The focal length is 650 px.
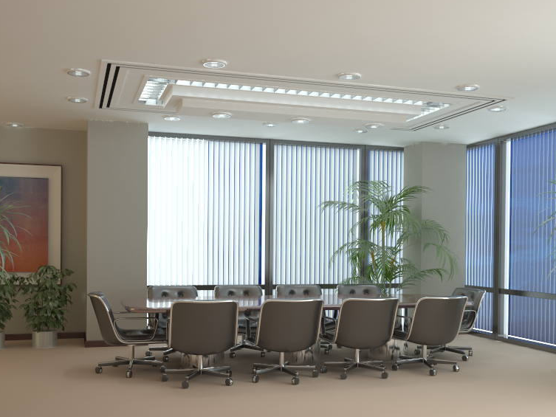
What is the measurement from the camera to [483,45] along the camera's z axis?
18.0ft

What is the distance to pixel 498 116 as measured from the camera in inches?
329

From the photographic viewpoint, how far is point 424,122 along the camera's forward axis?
8686 mm

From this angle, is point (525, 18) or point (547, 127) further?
point (547, 127)

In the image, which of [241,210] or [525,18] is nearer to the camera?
[525,18]

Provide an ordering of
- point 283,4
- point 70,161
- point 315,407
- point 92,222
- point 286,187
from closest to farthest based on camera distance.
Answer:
point 283,4, point 315,407, point 92,222, point 70,161, point 286,187

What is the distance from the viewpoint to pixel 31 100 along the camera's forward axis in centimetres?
766

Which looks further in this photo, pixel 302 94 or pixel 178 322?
pixel 302 94

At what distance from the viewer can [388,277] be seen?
951cm

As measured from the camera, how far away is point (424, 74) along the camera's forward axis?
6.38 meters

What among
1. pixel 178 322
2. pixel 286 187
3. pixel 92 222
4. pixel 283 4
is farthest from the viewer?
pixel 286 187

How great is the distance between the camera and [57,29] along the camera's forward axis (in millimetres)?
5198

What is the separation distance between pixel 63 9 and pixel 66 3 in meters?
0.14

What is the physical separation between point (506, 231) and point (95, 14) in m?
7.02

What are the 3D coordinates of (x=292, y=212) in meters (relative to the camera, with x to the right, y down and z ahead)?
(0.23, 0.07, 10.36)

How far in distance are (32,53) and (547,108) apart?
5708mm

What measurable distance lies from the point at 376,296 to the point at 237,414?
3.45m

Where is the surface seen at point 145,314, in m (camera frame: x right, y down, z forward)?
(-1.82, 1.46, 8.85)

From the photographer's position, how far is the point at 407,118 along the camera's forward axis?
8001 mm

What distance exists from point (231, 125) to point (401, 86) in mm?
2982

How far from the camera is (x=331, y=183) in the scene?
34.8 feet

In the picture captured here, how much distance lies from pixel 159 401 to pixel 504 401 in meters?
3.08

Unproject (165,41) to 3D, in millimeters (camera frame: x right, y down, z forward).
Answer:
(-922, -1365, 5464)
